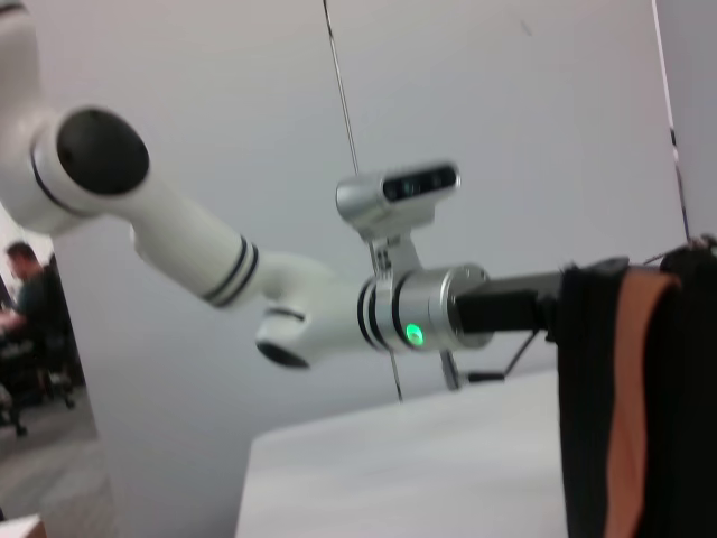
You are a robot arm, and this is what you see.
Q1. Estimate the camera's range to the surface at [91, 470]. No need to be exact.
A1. 3058 mm

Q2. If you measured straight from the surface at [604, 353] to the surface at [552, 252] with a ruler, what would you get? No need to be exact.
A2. 565 mm

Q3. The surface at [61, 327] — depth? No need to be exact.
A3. 4228 mm

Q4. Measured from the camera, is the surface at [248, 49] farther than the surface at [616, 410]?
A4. Yes

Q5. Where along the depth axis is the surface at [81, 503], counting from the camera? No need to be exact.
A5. 2695 mm

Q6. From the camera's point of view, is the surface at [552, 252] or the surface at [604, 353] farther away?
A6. The surface at [552, 252]

